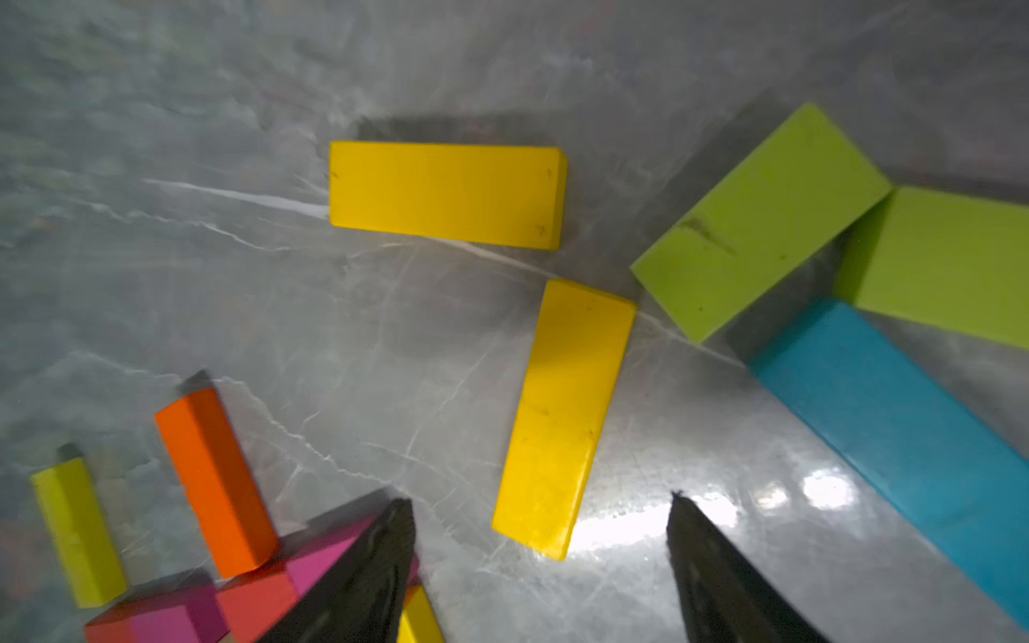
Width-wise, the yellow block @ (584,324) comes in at 1.1 inches.
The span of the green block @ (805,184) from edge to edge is 1.2 inches.
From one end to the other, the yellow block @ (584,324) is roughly 3.6 inches.
